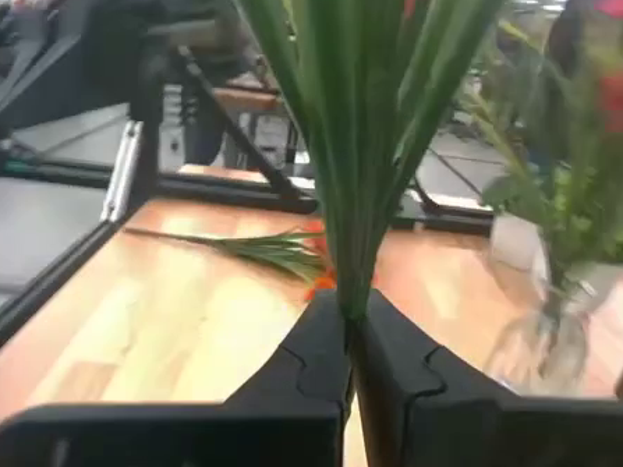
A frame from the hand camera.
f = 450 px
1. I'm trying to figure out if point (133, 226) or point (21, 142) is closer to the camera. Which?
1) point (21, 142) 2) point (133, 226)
2)
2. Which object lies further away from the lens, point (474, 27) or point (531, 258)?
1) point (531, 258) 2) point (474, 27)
1)
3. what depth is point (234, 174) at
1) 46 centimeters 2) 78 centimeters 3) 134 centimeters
2)
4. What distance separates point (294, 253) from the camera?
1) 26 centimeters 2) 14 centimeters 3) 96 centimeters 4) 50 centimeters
4)
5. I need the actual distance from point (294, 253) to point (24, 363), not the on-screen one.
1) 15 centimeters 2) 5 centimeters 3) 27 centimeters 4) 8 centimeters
3)
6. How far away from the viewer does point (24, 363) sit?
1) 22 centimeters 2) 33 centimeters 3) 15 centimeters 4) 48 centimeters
2)
